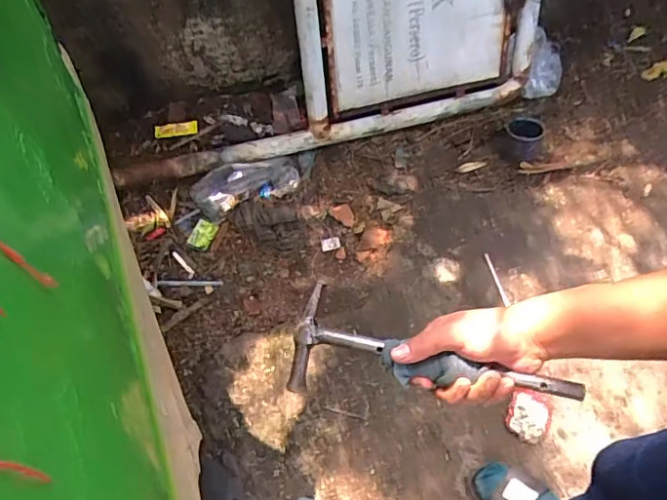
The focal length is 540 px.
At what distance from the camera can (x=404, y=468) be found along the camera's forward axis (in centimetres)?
111.8

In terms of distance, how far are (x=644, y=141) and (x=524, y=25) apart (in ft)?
1.56

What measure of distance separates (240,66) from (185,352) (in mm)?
827

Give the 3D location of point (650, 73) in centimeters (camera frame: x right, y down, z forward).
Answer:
(97.4, -54.2, 169.5)

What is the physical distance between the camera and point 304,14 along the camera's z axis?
4.073 feet

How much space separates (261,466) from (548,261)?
0.84 meters

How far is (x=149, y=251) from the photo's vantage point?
1.40 metres

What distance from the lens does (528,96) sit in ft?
5.29

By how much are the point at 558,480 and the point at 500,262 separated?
0.51 m

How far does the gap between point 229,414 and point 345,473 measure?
0.921 ft

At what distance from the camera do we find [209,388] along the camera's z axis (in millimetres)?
1214

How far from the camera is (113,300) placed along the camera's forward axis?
0.60m

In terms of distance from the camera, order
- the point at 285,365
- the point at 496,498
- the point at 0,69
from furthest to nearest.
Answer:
the point at 285,365
the point at 496,498
the point at 0,69

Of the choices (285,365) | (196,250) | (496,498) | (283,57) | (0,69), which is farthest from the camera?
(283,57)

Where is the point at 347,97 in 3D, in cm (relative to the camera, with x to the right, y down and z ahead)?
(3.8, -41.8, 150.2)

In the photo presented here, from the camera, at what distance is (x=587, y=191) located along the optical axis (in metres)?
1.46

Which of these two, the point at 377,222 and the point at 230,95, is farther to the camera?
the point at 230,95

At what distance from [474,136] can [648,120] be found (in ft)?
1.69

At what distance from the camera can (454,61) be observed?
5.005ft

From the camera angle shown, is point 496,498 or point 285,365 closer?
point 496,498

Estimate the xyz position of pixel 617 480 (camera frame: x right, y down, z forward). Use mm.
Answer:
(349, 283, 667)

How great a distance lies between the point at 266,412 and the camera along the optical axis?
1178mm

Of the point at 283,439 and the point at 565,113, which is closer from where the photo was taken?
the point at 283,439
